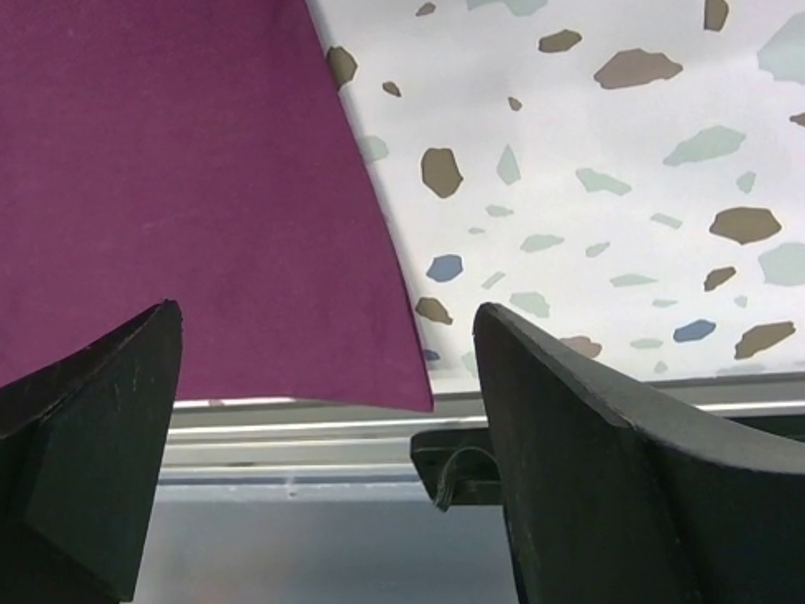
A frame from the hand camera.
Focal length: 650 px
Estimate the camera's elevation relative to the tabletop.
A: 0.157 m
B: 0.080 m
A: 0.157 m
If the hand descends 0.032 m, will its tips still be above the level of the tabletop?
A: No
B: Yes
B: Yes
